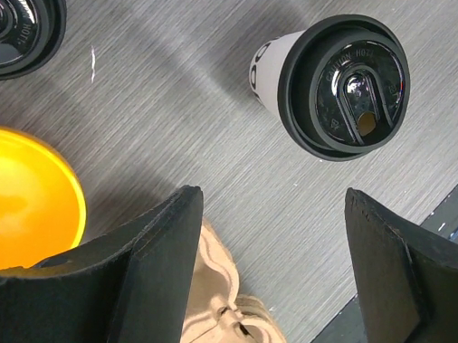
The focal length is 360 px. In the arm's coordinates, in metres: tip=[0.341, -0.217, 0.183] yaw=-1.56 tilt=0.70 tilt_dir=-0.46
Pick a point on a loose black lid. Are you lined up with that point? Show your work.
Loose black lid: pixel (17, 3)
Where the gripper would land, going straight down: (202, 121)
Offset right in the image ≈ -0.107 m
Offset up in the image ≈ 0.083 m
Image right, in the arm's axes = (cos(yaw), sin(yaw)) = (cos(-1.56), sin(-1.56)) = (0.011, -1.000)
Image up, in the arm's axes = (-sin(yaw), cos(yaw)) = (1.000, 0.011)
Move = offset right × image right + offset up × image up = -0.107 × (0.011, -1.000) + 0.083 × (1.000, 0.011) = (0.082, 0.108) m
New position = tip + move = (0.341, -0.217) + (0.082, 0.108) = (0.423, -0.109) m
Length of the move = √(0.082² + 0.108²) = 0.136 m
Lined up (within 0.02 m)? 0.136 ≥ 0.02, so no
